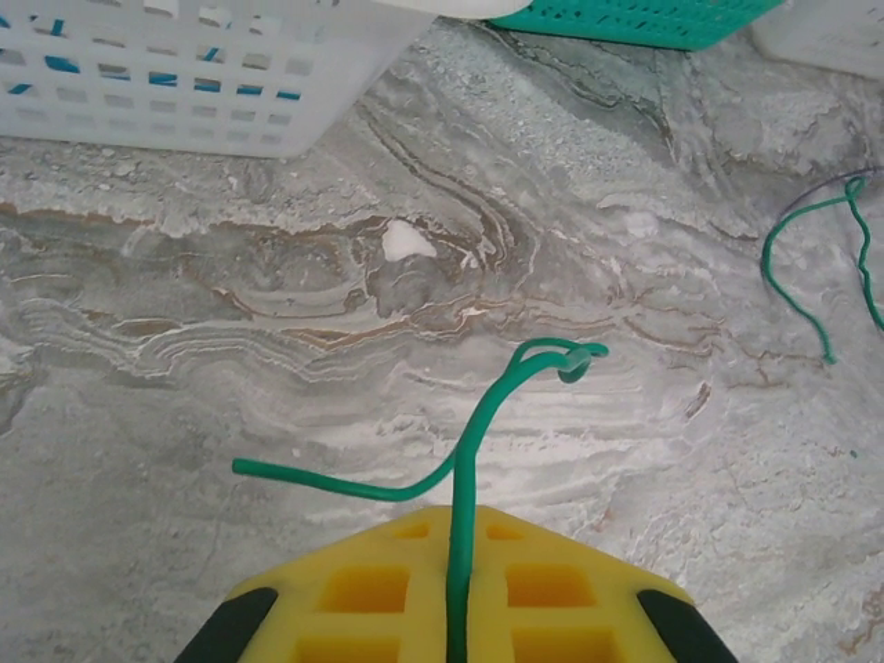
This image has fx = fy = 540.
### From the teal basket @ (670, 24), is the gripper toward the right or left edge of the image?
left

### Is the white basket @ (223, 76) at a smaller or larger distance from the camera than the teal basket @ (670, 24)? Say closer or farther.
closer

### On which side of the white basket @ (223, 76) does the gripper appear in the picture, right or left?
right

